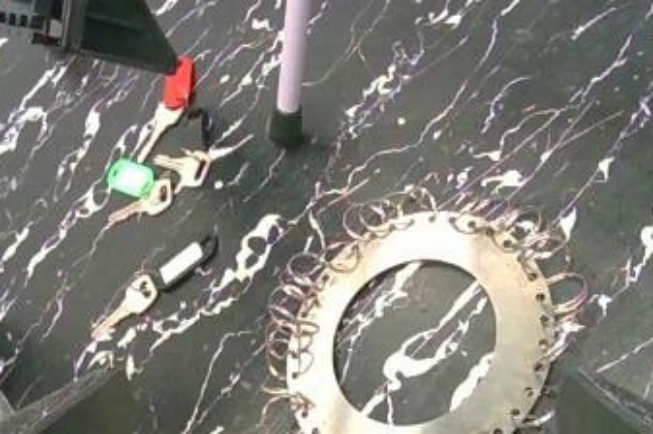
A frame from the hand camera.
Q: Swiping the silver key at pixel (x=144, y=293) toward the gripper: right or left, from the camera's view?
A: Right
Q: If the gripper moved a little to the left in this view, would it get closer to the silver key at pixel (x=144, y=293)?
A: Yes
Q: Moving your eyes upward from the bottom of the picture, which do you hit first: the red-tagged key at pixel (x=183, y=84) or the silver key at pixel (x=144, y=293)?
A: The silver key
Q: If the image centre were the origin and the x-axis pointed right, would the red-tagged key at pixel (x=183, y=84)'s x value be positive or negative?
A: Negative
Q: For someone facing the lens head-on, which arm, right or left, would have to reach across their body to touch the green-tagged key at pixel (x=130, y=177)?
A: Left
